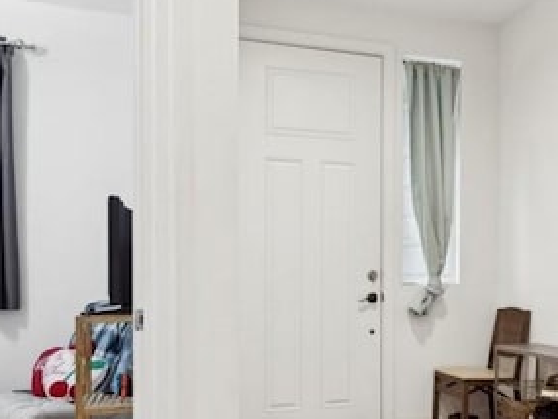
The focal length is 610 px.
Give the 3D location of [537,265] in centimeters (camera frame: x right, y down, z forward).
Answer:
(158, 34, 353)

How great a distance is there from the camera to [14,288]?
12.9ft

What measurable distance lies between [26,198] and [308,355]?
6.62 ft

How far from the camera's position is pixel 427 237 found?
3823 millimetres

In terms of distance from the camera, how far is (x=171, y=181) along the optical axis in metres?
1.72

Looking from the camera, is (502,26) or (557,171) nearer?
(557,171)

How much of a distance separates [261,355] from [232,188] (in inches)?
78.5

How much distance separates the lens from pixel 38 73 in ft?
13.8

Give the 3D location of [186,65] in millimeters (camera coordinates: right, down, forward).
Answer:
(-236, -383, 1776)

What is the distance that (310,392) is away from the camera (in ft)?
12.1

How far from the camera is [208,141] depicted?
1825 millimetres

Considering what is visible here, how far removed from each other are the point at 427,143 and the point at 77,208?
2.28m

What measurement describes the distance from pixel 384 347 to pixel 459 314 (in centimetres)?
56

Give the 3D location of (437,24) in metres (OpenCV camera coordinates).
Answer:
(1.05, -1.20, 4.03)

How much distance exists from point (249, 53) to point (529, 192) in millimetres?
1902

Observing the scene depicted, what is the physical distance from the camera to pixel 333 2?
3914 mm

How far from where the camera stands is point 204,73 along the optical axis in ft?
6.00

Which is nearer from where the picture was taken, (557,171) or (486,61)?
(557,171)

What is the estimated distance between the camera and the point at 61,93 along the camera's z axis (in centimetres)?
422

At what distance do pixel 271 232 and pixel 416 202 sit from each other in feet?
3.14
